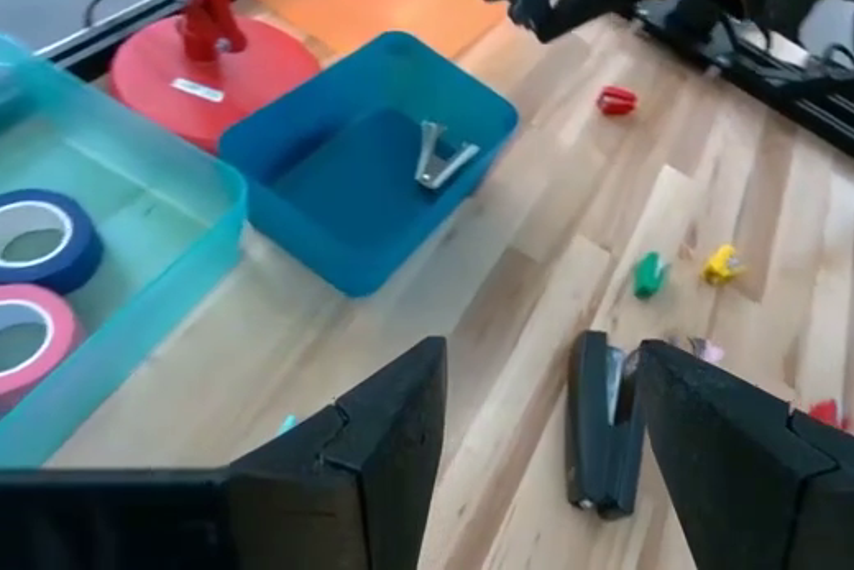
To line the gripper up with the blue bin at (322, 150), it needs to move 14.7 cm left.
To line the gripper up with the teal bin at (56, 140), it needs to move 30.5 cm left.
Seen from the wrist camera, the blue bin at (322, 150) sits off the gripper axis vertically, at 0.9 cm up.
The along-axis distance from the fingertips to the teal bin at (56, 140) works out to 26.4 cm.
